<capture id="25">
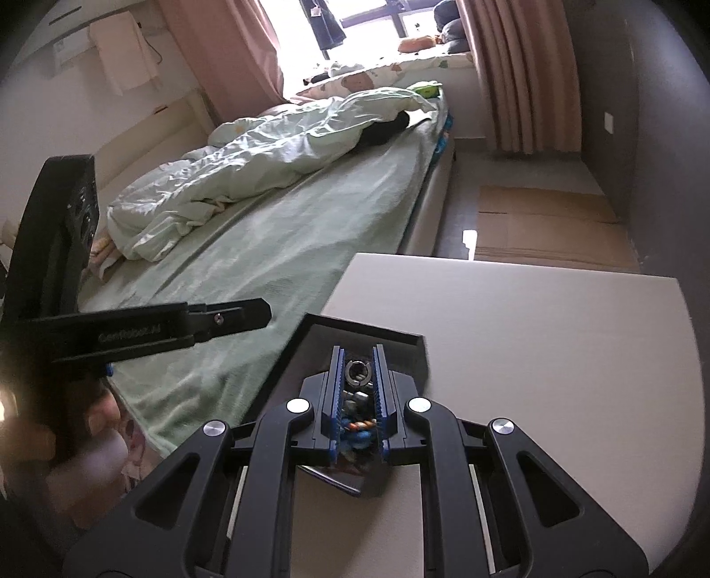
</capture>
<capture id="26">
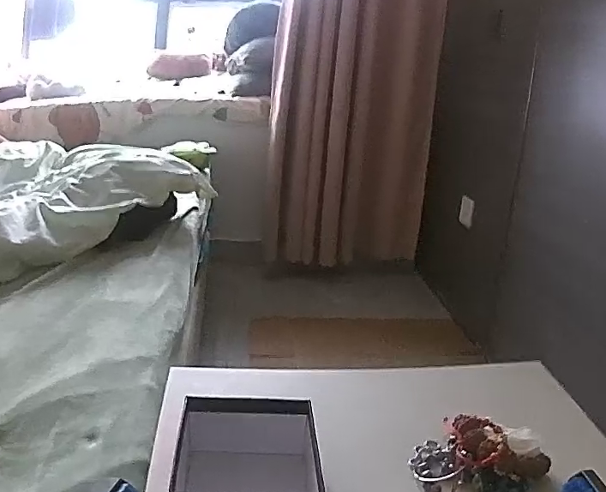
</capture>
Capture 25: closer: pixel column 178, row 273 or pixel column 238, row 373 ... Pixel column 238, row 373
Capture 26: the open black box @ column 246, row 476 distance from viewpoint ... 0.35 meters
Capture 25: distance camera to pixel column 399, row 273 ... 0.32 meters
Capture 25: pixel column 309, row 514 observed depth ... 0.16 meters
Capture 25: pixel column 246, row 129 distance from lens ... 1.18 meters
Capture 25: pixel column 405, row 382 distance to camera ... 0.09 meters
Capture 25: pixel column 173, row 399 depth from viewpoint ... 0.28 meters
